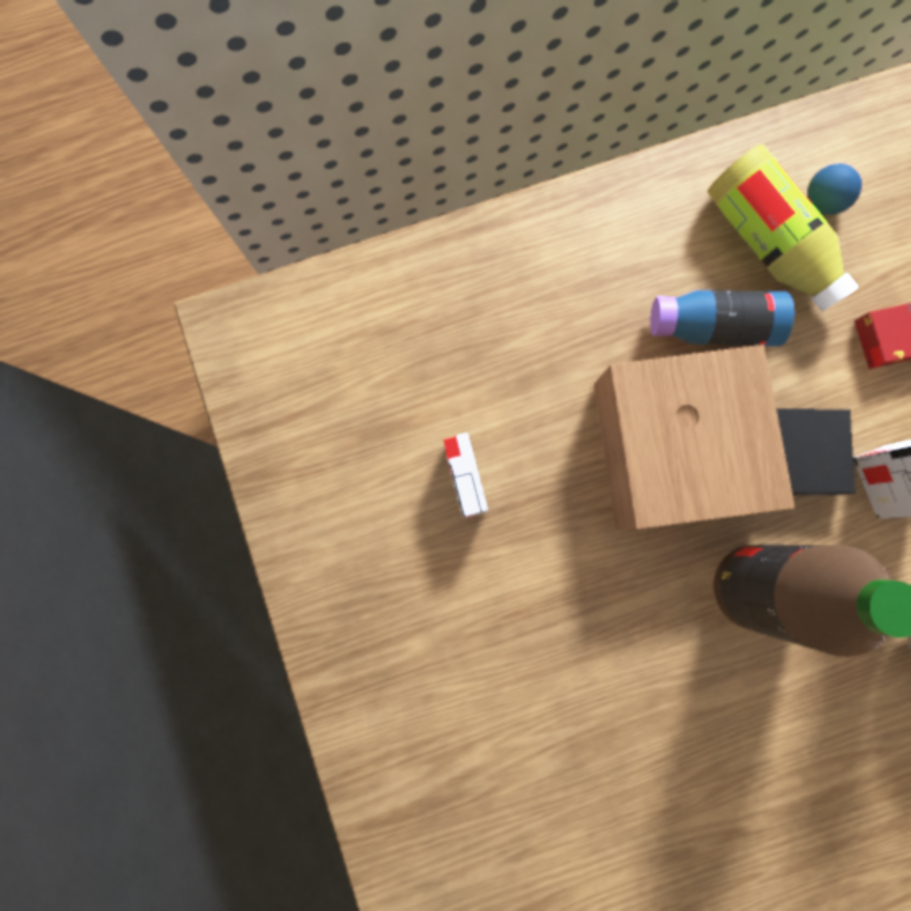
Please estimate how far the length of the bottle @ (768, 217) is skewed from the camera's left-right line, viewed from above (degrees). 55 deg
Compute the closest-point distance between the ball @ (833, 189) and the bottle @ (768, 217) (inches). 0.5in
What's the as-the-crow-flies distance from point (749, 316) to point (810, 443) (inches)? 4.3in
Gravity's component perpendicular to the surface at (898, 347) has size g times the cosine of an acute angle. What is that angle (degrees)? 0 deg
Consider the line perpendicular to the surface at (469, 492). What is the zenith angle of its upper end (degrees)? 0 deg
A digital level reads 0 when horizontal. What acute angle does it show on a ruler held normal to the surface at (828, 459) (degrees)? 90 deg
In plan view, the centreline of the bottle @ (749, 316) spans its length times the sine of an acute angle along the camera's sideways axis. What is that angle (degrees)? 88 deg
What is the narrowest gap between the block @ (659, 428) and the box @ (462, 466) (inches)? 4.0in
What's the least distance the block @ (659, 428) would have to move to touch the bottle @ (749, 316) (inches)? 0.5in
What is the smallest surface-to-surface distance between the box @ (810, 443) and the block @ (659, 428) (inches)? 0.3in
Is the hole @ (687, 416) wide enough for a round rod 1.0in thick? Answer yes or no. No
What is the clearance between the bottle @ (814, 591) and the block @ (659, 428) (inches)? 1.0in
